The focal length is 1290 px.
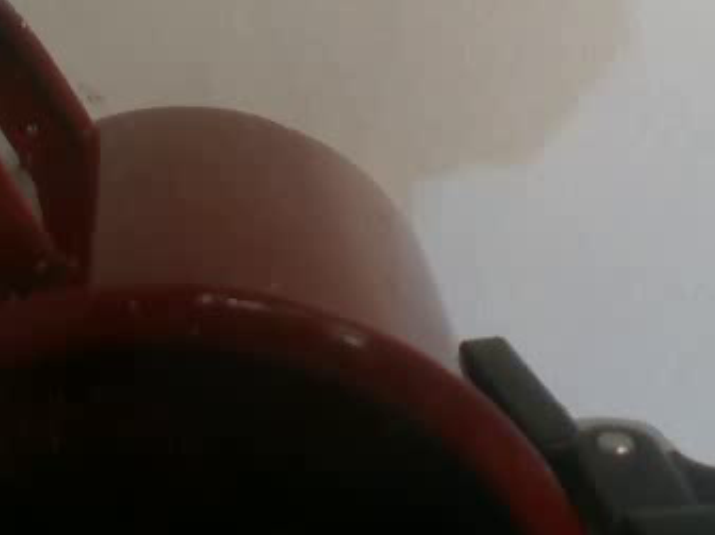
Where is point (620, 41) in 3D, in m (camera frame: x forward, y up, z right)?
(0.246, 0.043, 0.049)

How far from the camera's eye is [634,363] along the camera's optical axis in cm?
25.9

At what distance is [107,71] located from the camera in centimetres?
23.8

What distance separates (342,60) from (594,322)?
0.071m

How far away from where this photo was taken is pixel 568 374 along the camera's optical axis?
258mm

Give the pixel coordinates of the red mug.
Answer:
[176, 388]

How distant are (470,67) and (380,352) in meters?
0.134

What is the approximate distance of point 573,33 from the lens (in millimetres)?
245

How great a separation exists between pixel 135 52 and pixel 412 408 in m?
0.136

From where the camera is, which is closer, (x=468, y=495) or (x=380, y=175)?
(x=468, y=495)

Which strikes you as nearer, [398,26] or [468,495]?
[468,495]

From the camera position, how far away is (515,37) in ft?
0.801

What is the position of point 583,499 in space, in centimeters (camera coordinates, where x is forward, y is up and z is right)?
(13.4, -2.3, 2.2)

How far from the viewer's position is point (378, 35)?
0.242m

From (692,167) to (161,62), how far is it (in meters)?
0.103

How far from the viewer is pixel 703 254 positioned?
0.838 ft

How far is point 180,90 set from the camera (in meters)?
0.240
